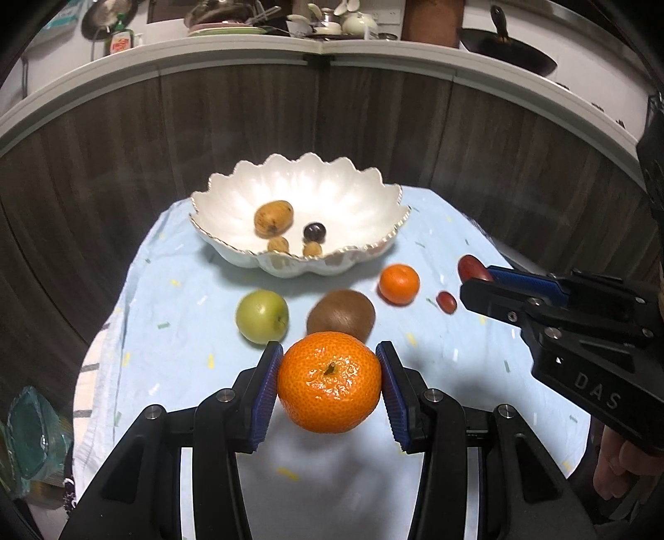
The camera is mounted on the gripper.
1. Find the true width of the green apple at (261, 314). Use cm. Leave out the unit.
4.6
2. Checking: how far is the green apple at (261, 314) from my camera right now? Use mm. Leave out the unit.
203
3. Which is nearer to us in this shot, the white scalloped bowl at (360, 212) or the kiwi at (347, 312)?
kiwi
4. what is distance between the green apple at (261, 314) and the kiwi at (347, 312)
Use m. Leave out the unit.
0.069
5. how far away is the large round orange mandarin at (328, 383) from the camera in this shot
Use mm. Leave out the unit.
90
